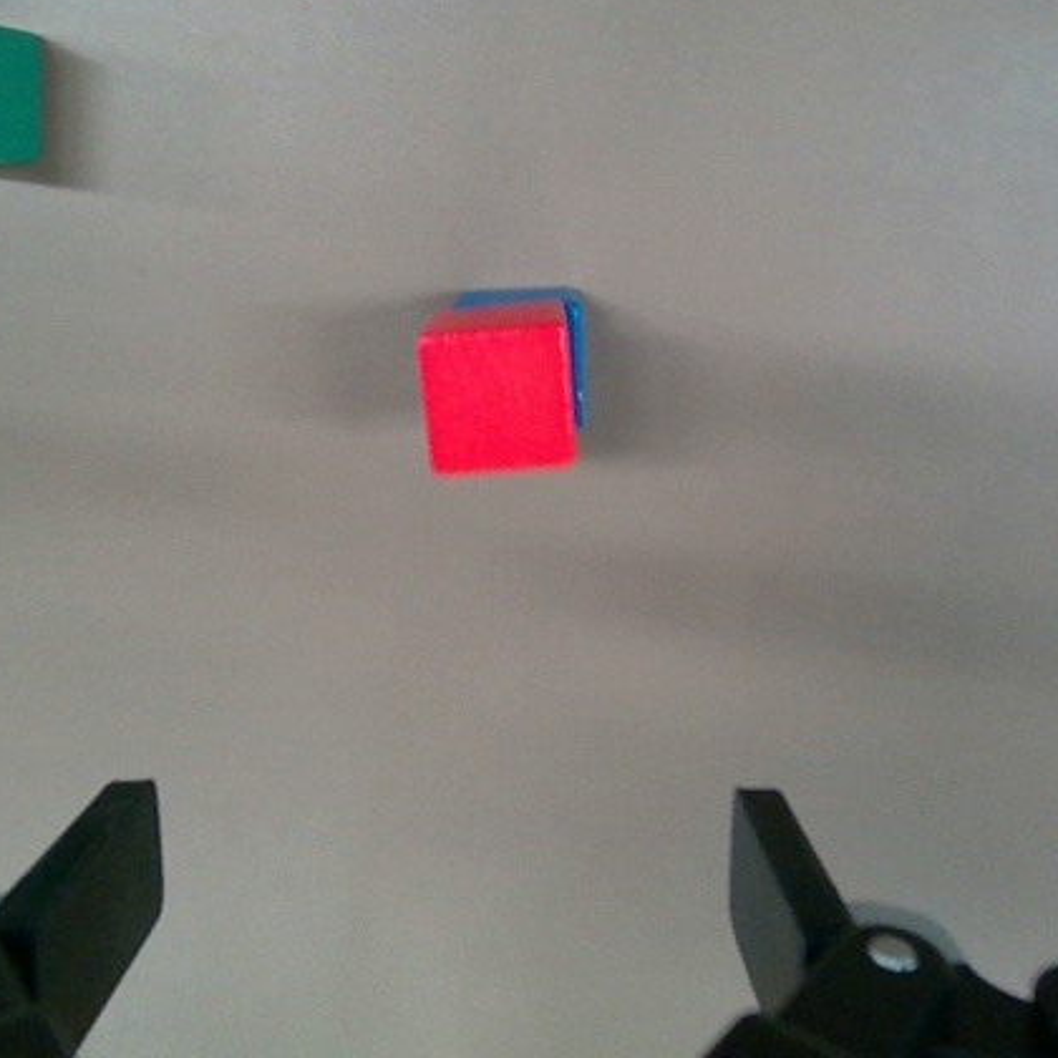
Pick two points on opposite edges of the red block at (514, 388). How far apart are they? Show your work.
Physical size ~ 4.9 cm
Opposite edges: (423, 397), (571, 383)
Size in the image = sqrt((571 - 423)**2 + (397 - 383)**2) = 149 px
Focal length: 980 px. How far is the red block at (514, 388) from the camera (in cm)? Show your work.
Depth = focal length * physical size / size in the image = 980 * 4.9 / 149 = 32.2 cm
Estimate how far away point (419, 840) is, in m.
0.484
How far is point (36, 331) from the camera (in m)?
0.416
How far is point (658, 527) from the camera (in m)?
0.432
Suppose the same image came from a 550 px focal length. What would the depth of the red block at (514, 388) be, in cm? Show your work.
Depth = focal length * physical size / size in the image = 550 * 4.9 / 149 = 18.1 cm
